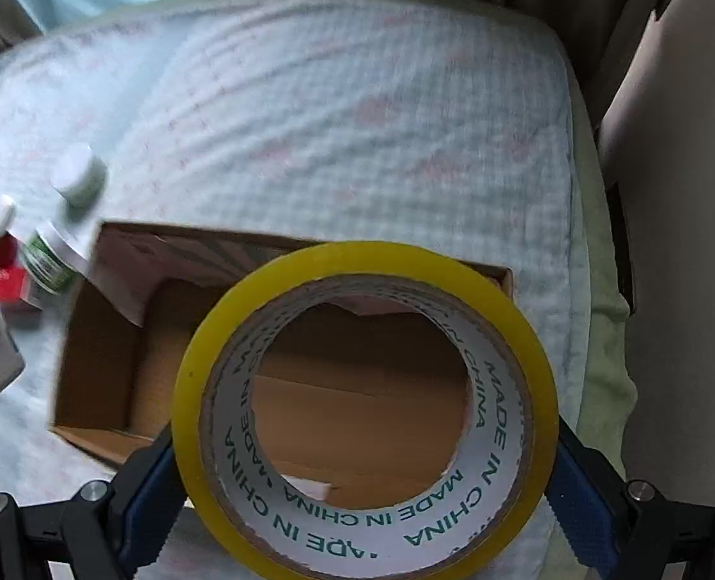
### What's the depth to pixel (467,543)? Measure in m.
around 0.084m

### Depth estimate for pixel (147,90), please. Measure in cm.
around 45.0cm

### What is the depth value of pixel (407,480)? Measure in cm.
around 27.5cm

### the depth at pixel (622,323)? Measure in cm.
around 34.5cm

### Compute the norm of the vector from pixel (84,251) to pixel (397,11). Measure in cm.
around 53.3cm

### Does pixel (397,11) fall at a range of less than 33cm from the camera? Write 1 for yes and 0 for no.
0

